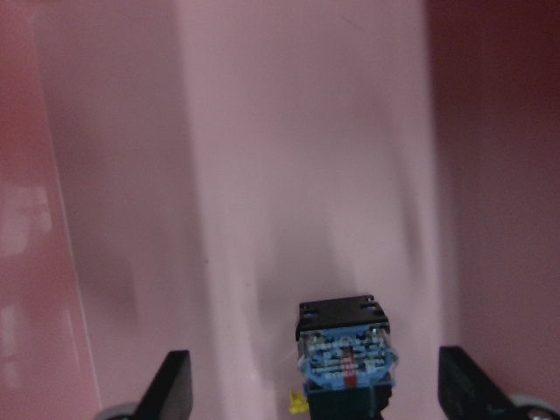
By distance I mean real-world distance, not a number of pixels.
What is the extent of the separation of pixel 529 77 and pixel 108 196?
0.177 metres

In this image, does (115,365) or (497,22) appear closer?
(497,22)

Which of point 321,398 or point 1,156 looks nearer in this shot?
point 321,398

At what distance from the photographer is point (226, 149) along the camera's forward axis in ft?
0.546

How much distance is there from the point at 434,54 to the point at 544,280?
0.343 feet

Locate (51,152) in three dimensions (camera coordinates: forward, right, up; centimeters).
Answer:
(16.7, -9.5, 2.4)

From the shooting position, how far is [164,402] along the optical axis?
0.115 metres

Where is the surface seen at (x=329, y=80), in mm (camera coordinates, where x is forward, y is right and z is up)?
(162, 19, 52)

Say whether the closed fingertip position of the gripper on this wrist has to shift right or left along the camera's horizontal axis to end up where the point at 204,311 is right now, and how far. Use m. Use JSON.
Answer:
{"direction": "left", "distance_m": 0.045}

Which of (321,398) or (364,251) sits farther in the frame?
(364,251)

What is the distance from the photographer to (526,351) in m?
0.175

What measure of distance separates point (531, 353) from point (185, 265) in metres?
0.154

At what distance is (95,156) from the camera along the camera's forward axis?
16.8 cm

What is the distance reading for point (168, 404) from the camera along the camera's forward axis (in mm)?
118

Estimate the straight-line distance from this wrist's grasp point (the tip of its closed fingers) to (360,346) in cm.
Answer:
2.4

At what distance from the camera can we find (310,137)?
165 mm

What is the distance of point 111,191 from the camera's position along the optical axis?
170mm

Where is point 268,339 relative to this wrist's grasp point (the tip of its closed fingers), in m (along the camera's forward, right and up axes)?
(0.017, -0.018, 0.002)

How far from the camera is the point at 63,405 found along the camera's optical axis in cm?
18.2

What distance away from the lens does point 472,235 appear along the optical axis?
16.9cm

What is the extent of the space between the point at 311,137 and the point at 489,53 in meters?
0.077

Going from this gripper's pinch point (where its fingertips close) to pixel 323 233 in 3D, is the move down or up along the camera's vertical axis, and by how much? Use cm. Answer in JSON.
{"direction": "up", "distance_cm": 4.9}

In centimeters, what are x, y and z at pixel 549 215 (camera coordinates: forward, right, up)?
(16.7, 11.0, -0.2)

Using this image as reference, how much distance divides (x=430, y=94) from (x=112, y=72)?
12.7 cm

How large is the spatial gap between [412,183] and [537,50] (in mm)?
70
